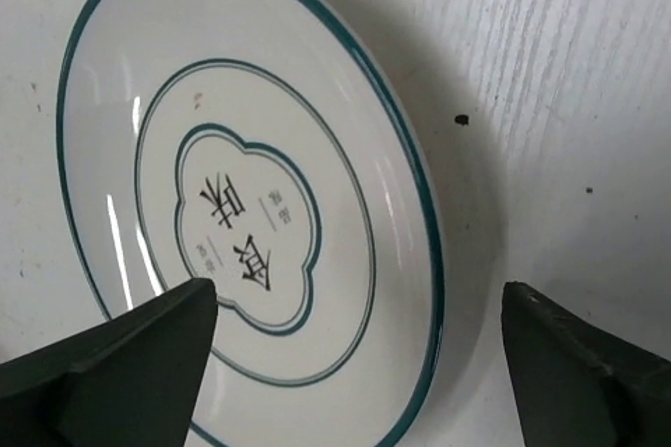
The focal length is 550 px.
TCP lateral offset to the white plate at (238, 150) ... 0.047 m to the left
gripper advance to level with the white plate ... 0.075 m
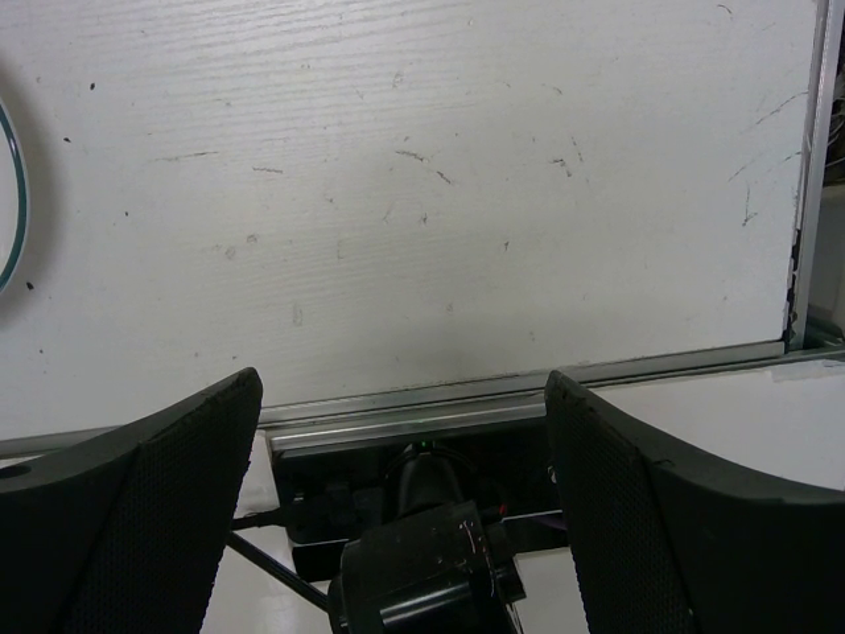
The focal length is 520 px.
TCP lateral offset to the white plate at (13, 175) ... 0.216 m to the left
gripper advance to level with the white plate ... 0.154 m
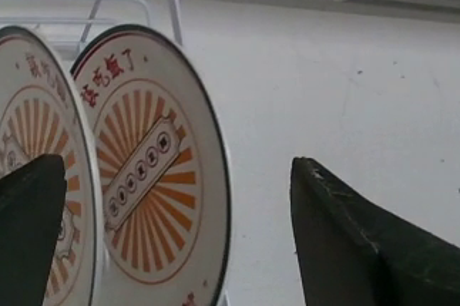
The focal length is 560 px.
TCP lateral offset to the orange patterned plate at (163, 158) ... 0.011 m to the left
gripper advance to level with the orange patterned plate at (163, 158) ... 0.080 m
